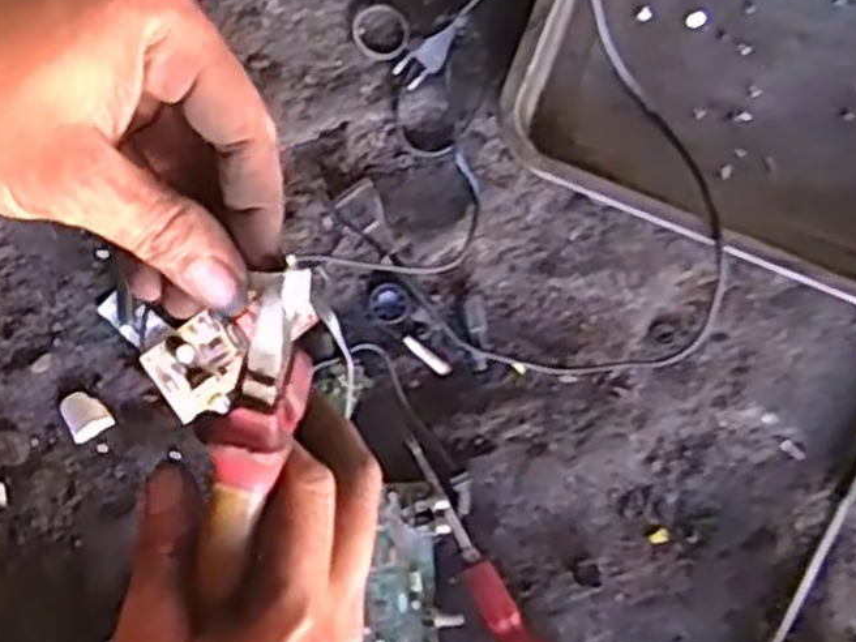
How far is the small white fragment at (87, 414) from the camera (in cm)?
64.4
